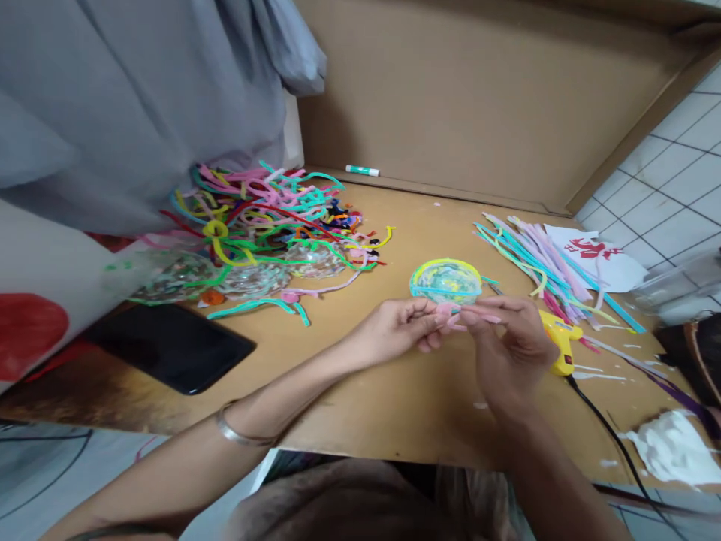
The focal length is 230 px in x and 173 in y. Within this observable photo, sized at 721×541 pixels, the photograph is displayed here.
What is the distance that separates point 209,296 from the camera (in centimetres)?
38.6

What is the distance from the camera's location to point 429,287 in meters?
0.305

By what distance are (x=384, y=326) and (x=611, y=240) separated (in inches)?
27.16

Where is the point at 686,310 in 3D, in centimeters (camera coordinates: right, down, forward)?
(57.5, 9.6, 31.3)

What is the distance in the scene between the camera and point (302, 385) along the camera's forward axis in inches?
8.48

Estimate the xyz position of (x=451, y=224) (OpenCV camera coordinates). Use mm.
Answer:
(232, -153, 559)

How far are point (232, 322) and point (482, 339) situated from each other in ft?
1.065

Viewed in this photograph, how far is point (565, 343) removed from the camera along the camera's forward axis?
288 millimetres

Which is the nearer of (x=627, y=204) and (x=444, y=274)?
(x=444, y=274)

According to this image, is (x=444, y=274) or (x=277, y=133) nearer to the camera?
(x=444, y=274)

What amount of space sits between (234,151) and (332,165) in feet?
1.096

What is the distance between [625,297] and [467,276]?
0.395 meters

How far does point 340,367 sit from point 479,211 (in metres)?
0.602

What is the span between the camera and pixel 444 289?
0.295 m

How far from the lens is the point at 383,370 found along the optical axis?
27.9cm

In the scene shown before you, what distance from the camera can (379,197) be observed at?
657mm

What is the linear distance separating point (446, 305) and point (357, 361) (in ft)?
0.362

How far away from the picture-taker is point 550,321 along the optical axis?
1.026 feet

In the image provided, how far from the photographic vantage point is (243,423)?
0.691 feet

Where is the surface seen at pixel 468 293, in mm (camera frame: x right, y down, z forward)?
(145, 41, 293)
